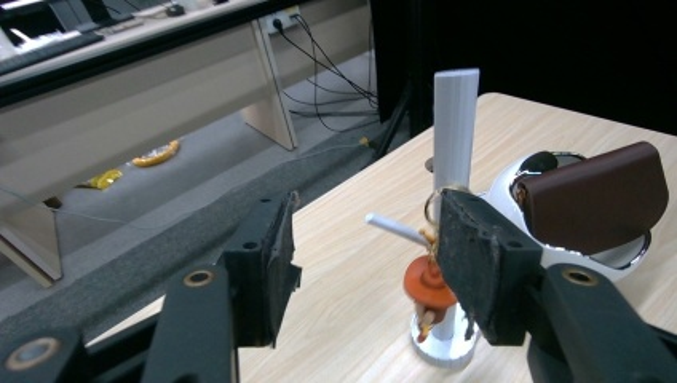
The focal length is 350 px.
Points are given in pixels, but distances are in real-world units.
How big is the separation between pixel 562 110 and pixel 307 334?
55.7 cm

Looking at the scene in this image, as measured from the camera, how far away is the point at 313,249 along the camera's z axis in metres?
0.43

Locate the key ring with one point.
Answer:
(428,286)

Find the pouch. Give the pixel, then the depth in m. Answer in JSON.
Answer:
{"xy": [596, 195], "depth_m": 0.278}

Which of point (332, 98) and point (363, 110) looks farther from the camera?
point (332, 98)

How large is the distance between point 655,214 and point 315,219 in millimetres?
348

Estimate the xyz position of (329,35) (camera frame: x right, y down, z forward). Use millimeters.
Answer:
(-40, -695, 1540)

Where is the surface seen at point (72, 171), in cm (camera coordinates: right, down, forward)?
(-92.5, -7.0, 119.5)

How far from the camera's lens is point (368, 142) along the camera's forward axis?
1802 mm

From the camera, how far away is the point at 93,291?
1311 mm

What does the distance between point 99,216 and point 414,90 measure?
1.60 meters

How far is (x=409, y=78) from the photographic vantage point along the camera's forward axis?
1495mm

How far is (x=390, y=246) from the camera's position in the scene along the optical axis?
413mm

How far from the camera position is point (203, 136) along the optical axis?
7.109 ft

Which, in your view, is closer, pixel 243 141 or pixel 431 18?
pixel 431 18

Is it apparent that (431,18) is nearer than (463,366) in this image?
No

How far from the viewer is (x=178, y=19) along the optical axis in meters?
1.20

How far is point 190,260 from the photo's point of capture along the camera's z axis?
1.36 meters

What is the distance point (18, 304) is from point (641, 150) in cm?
186.1

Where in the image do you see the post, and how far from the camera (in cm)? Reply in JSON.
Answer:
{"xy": [455, 120], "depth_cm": 16.7}
